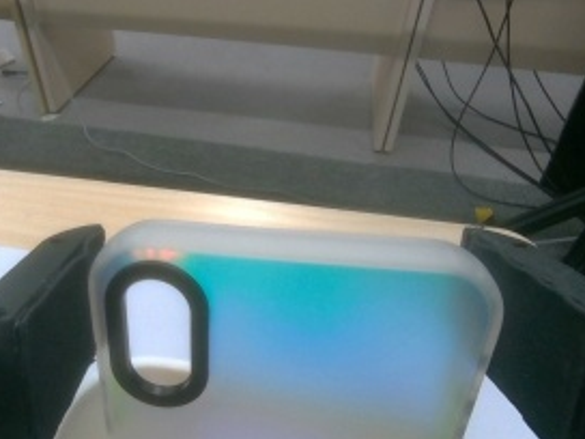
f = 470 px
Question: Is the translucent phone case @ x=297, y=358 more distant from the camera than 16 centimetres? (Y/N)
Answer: N.

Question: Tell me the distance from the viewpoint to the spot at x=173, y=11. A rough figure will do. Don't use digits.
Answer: One hundred thirty-seven centimetres.

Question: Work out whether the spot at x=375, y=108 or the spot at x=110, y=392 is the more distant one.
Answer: The spot at x=375, y=108.

